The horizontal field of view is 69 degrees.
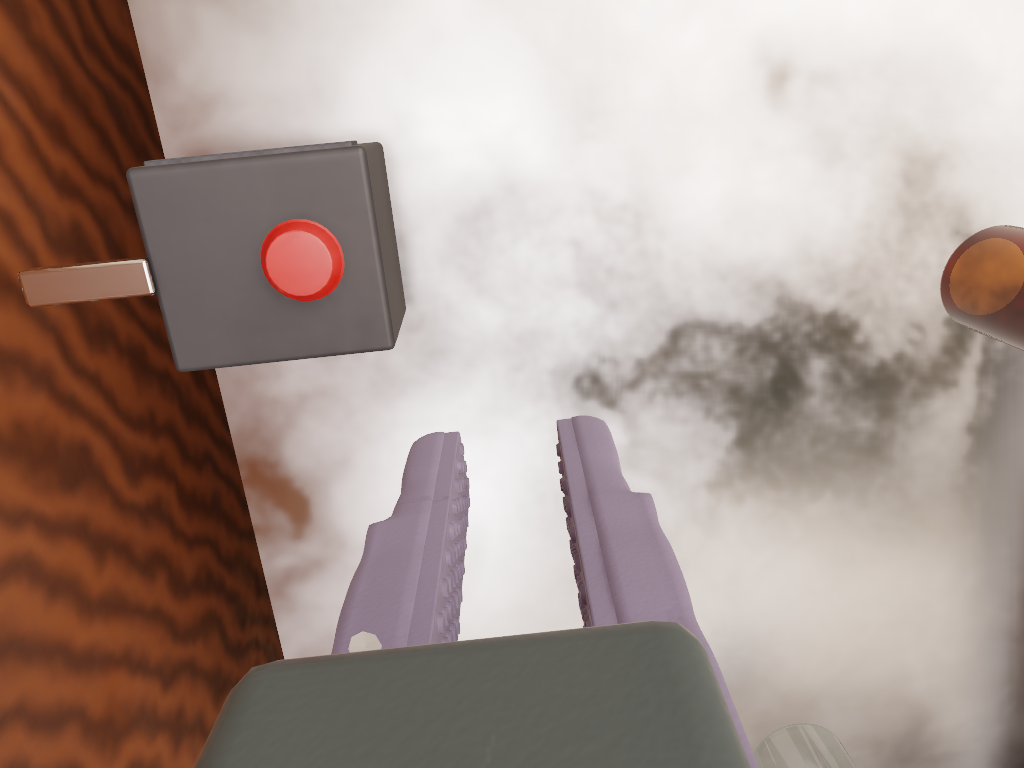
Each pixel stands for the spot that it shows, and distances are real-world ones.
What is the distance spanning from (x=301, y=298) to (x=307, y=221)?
3.3 cm

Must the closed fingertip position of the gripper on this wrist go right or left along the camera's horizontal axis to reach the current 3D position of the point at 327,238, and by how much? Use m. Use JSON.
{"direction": "left", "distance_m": 0.079}

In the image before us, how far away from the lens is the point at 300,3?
0.356 meters

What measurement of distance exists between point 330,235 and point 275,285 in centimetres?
3.2

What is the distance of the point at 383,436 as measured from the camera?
0.432m

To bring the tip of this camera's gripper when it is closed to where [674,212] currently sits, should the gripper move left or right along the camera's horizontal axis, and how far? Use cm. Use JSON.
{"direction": "right", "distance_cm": 8.8}

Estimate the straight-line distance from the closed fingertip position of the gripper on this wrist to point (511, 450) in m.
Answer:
0.274

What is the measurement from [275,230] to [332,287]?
3.3cm

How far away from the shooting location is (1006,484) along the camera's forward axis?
47.0cm

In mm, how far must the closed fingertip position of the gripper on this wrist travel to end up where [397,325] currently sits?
201

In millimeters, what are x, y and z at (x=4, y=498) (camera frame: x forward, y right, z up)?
(391, -268, -60)

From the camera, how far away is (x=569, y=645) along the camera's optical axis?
4.7cm

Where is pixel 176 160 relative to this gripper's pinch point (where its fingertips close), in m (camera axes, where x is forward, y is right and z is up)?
(0.144, -0.141, 0.111)

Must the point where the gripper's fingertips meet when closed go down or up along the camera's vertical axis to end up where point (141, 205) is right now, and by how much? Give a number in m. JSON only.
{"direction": "up", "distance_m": 0.092}

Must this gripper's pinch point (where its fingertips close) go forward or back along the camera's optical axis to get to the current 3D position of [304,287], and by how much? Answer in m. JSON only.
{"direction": "forward", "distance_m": 0.150}

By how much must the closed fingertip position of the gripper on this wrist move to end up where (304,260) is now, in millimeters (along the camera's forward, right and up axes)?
(147, -88, 69)

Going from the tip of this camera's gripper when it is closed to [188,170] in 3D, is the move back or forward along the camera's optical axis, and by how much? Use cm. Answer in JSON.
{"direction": "forward", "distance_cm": 13.9}

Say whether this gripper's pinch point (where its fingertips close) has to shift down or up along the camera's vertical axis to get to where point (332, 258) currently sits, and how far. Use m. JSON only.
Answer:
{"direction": "up", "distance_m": 0.070}

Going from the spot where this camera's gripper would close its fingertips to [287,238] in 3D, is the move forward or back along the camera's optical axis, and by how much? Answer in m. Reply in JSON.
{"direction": "forward", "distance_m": 0.143}

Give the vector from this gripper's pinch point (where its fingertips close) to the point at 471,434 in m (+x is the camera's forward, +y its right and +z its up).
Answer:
(0.268, -0.024, -0.013)
